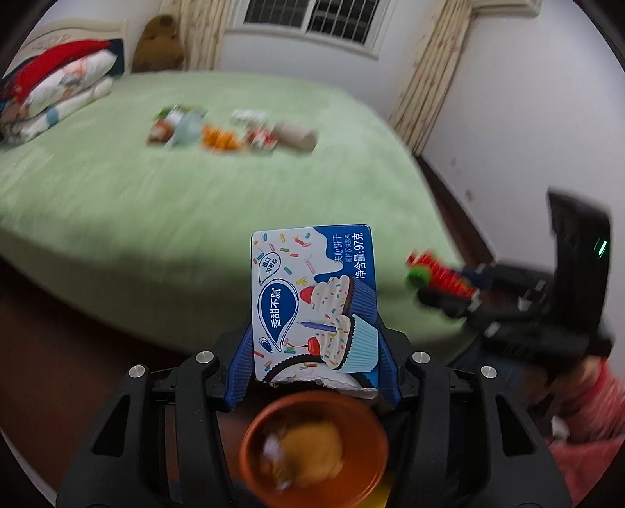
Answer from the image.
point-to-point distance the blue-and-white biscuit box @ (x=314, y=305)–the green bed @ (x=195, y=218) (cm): 19.3
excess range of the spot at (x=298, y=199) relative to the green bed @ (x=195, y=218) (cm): 5.2
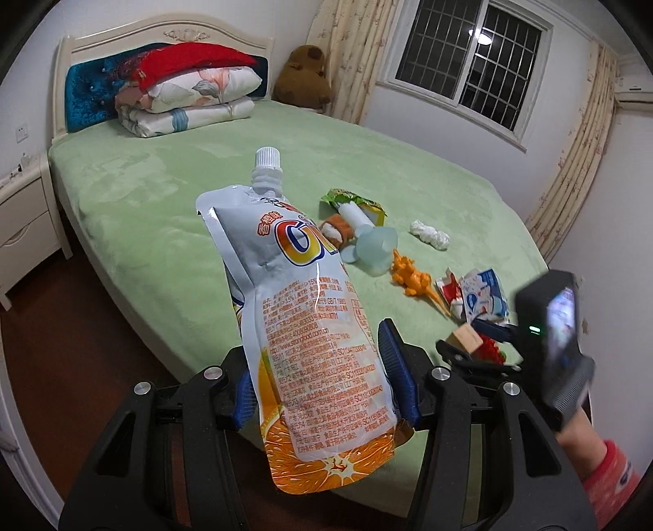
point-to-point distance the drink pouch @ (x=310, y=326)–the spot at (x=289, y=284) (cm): 1.8
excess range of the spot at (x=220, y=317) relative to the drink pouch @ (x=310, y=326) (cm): 17.0
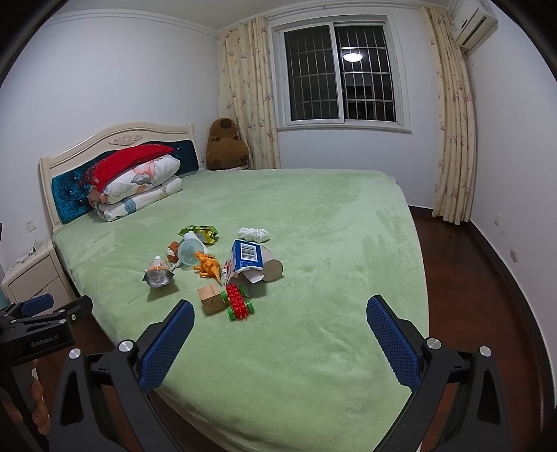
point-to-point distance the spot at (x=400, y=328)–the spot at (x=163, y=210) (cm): 118.0
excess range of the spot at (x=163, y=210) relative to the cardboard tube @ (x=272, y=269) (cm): 63.8
